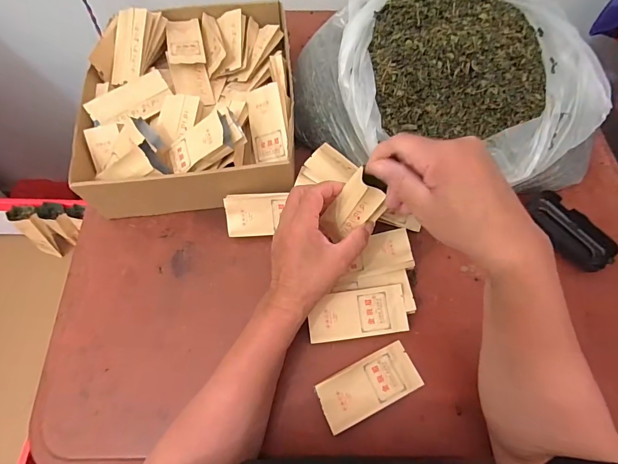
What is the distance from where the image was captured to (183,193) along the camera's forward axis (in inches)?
20.11

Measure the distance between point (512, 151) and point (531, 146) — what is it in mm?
19

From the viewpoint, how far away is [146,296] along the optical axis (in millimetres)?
444

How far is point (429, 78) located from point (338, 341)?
313 millimetres

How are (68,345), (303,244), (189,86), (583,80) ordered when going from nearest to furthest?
1. (303,244)
2. (583,80)
3. (68,345)
4. (189,86)

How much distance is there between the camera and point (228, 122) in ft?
1.385

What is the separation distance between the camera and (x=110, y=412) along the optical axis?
0.402m

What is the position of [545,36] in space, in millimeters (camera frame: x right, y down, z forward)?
(289, -238, 436)

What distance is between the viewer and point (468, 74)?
38.9 centimetres

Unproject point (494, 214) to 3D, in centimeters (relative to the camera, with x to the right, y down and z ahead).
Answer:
(12.7, -1.2, 24.5)

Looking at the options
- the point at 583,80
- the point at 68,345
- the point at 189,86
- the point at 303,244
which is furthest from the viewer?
the point at 189,86

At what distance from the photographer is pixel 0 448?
628 mm

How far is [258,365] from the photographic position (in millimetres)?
340

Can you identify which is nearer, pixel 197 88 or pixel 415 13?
pixel 415 13

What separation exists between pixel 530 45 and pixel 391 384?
0.414 metres

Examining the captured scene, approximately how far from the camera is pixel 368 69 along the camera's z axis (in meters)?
0.402

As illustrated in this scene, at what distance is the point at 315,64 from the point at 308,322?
335mm

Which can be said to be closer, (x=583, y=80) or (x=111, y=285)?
(x=583, y=80)

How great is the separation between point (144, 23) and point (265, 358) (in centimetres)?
49.2

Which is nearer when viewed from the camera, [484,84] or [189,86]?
[484,84]

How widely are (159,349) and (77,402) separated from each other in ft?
0.325

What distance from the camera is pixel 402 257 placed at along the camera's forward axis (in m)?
0.411

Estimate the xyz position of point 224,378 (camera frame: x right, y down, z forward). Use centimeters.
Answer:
(-8.1, 14.0, 34.2)
